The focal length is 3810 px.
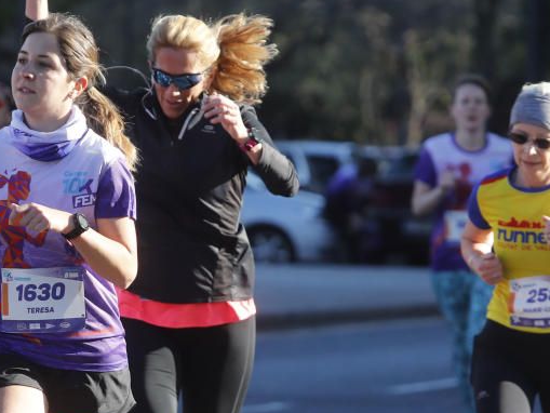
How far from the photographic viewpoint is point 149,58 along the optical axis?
1209 centimetres

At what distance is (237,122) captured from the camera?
37.8 feet

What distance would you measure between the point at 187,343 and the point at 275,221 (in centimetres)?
3885

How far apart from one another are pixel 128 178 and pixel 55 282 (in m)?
0.48

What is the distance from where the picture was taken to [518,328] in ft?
41.1

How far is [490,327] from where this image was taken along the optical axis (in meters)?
12.8

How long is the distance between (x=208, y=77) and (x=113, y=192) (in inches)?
68.6

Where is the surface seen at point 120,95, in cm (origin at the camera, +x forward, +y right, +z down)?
(1219, -49, -35)

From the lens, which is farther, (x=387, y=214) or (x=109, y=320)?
(x=387, y=214)

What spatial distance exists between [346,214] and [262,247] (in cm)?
165

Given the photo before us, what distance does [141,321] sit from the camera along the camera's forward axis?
39.0 ft

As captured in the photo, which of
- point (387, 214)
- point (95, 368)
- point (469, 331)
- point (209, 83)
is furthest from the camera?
point (387, 214)

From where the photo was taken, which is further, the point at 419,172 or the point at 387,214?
the point at 387,214

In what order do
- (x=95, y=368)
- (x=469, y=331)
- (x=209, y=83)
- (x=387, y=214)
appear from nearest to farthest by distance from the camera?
(x=95, y=368)
(x=209, y=83)
(x=469, y=331)
(x=387, y=214)

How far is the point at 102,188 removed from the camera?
10.4 metres

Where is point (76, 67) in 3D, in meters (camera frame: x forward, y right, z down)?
(10.52, -0.55, -0.38)

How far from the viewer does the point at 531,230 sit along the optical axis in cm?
1249

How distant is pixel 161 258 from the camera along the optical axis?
11.9m

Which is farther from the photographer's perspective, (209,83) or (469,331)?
(469,331)

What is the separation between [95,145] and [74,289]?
0.48 meters

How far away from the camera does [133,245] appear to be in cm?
1046

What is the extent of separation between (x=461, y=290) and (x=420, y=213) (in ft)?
1.50

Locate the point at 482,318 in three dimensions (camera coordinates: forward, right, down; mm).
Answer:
(17698, 965, 520)
